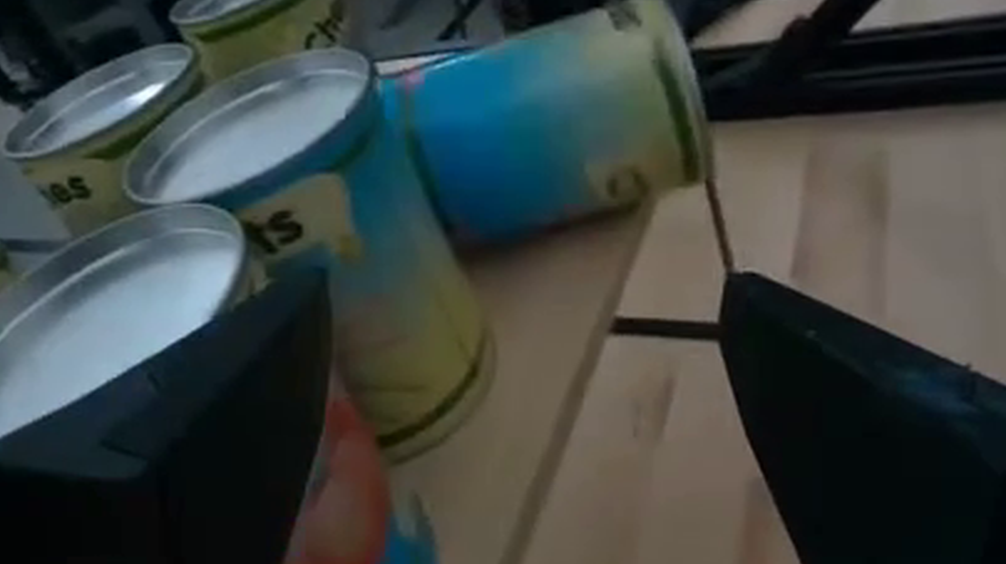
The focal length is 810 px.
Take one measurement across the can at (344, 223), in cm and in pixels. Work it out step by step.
True span ≈ 11.4 cm
Endpoints: (209, 90), (491, 369)
Apparent span = √((491 - 209)² + (369 - 90)²) = 397 px
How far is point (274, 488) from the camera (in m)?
0.081
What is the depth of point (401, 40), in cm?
337.3
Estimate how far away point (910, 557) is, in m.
0.070
